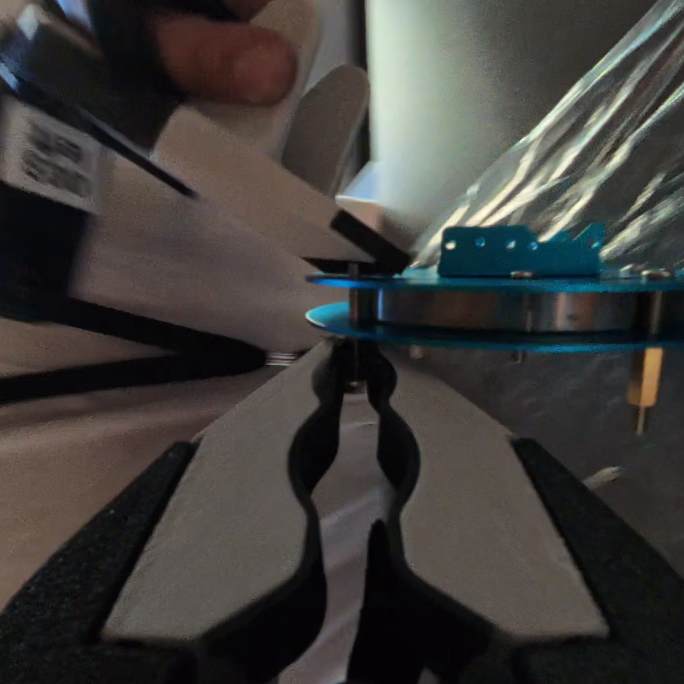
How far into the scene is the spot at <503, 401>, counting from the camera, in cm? It's about 23.2 cm away.
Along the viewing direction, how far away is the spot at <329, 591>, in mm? It's roughly 277 mm from the lens.
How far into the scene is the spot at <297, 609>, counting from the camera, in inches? Depth: 2.7 in.
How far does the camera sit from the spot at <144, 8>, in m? The depth is 0.140 m.
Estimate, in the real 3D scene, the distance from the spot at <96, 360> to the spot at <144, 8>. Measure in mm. Estimated: 173 mm.
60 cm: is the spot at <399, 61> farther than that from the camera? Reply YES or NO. NO
